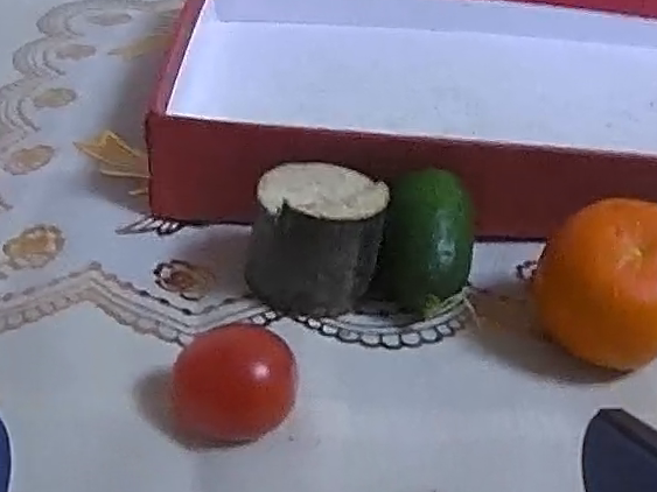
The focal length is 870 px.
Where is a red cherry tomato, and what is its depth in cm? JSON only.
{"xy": [232, 384], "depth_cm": 17.7}
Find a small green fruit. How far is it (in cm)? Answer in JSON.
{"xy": [430, 236], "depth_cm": 22.4}
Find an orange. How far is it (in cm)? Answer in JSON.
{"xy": [620, 283], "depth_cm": 19.8}
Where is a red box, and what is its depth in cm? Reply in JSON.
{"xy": [554, 182], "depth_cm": 24.6}
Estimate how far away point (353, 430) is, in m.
0.190
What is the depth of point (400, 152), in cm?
24.2
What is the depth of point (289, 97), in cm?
33.7
